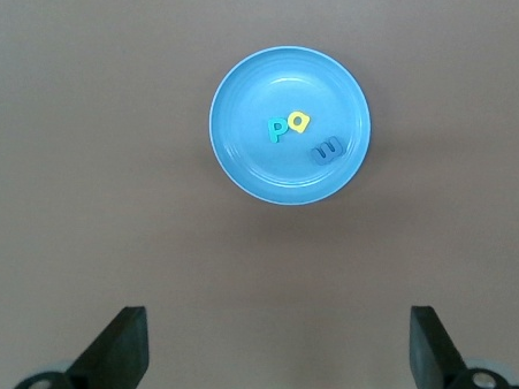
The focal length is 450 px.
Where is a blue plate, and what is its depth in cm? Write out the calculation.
Pixel: (290, 124)
Edges: (210, 125), (369, 125)
Size in the image = 369 - 210 = 159 px
Physical size: about 19.7 cm
Distance from the camera = focal length * physical size / size in the image = 450 * 19.7 / 159 = 55.8 cm
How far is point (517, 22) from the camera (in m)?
0.536
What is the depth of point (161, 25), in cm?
55.0
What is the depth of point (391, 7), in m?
0.537
